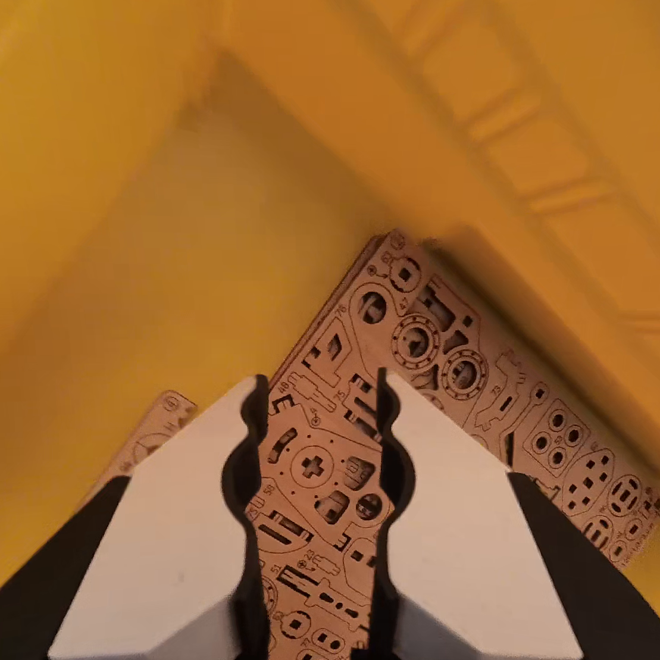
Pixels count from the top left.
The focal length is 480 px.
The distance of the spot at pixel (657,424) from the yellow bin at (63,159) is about 20.3cm.
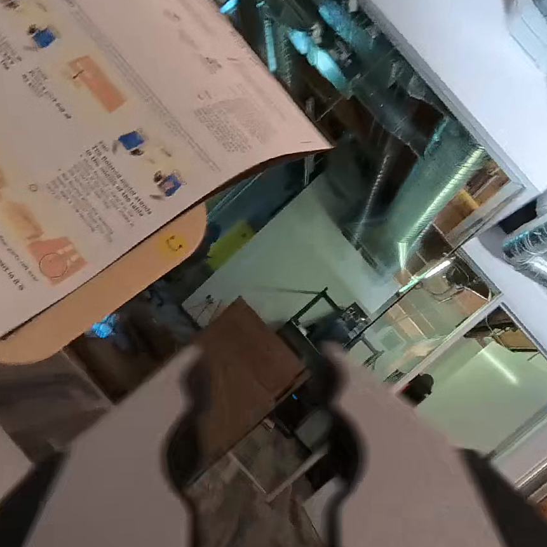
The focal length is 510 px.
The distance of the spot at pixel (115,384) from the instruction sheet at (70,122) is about 259.3cm.
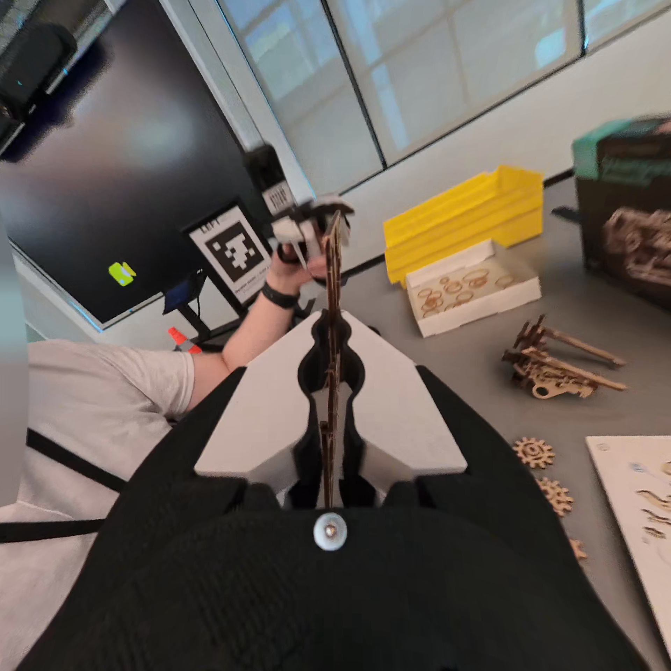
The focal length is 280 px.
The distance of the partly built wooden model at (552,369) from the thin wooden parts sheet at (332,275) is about 25.5cm.
